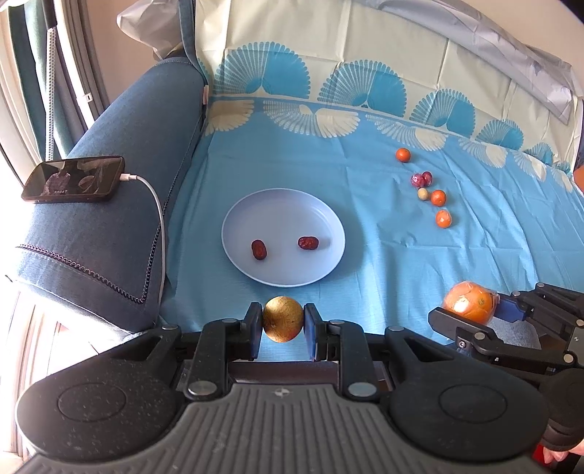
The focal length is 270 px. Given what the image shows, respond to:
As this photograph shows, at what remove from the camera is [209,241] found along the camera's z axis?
0.421 metres

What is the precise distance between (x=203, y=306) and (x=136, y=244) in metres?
0.127

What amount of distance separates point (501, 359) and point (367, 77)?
765 mm

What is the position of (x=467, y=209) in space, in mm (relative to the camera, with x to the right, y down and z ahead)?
(440, -84, 545)

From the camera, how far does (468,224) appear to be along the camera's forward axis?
1.686ft

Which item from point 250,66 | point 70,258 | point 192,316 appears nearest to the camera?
point 70,258

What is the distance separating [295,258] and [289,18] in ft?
1.992

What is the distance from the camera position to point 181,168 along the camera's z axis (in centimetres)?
50.1

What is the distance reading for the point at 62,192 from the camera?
0.259 m

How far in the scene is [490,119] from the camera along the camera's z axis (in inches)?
26.95

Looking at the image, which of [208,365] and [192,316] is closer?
[208,365]

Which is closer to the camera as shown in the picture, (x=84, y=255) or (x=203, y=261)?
(x=84, y=255)

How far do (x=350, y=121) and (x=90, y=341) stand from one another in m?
0.793

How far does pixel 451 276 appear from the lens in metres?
0.432

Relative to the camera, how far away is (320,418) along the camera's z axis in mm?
50

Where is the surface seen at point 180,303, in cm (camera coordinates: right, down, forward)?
(-14.6, 8.3, 35.5)

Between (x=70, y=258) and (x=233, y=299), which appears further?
(x=233, y=299)

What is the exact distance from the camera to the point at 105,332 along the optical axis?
291 millimetres

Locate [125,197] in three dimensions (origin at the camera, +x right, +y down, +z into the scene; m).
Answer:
(-0.207, -0.060, 0.308)

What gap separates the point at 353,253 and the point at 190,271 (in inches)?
10.41

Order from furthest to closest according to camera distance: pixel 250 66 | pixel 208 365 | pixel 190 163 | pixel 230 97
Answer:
1. pixel 230 97
2. pixel 250 66
3. pixel 190 163
4. pixel 208 365

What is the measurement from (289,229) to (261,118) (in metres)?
0.382

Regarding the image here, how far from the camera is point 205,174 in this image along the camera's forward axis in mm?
515
